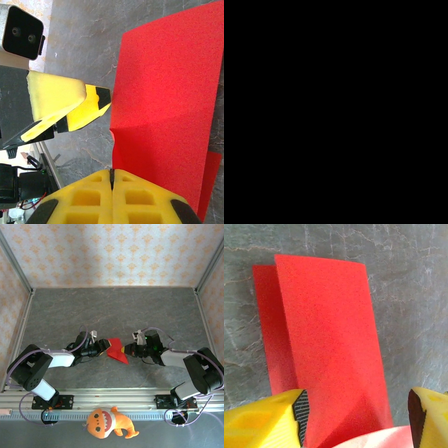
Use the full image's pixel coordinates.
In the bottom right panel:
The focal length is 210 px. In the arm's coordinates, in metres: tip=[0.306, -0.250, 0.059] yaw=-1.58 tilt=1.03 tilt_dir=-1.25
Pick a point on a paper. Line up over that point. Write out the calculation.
Paper: pixel (326, 342)
Where the gripper would land: (300, 379)
Gap right in the image ~ 0.021 m
Gap up in the image ~ 0.016 m
Image right, in the arm's axes = (cos(yaw), sin(yaw)) = (cos(-1.58), sin(-1.58)) = (-0.009, -1.000)
Image up, in the arm's axes = (-sin(yaw), cos(yaw)) = (1.000, -0.009)
Move = gap right * image right + gap up * image up = 0.021 * (-0.009, -1.000) + 0.016 * (1.000, -0.009) = (0.016, -0.021) m
Goal = tip + move = (0.306, -0.250) + (0.016, -0.021) = (0.322, -0.271) m
Distance to move = sqrt(0.016**2 + (-0.021)**2) = 0.026 m
Lined up before moving (within 0.02 m)? 0.026 >= 0.02, so no
